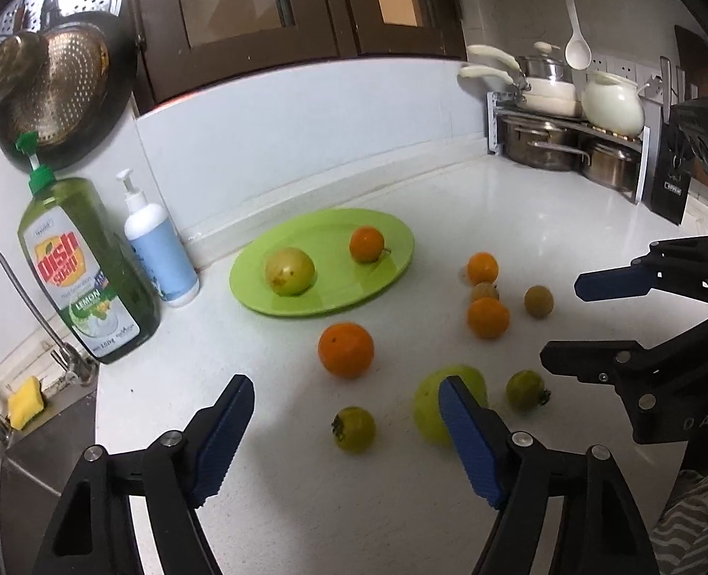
**Taking 7 cm as the threshold, is the surface at [408, 458] beyond it from the camera? (Y/N)**
Y

**is the surface at [508, 500] closer than 2.2 cm to the camera
(Y/N)**
N

**The surface at [334, 177] or the surface at [236, 335], farther from camera? Tell me briefly.**
Farther: the surface at [334, 177]

**How far away from the viewer does the surface at [464, 162] sit? Measure in cm. Tell me briefly.**
Around 62.4 cm.

**how far away is the surface at [139, 353] from the camera in this shot
Measure in cm. Answer in a sentence.**
That's 28.1 cm.

**Can you tell if the surface at [280, 329] is more than 63 cm away from the camera? (Y/N)**
N

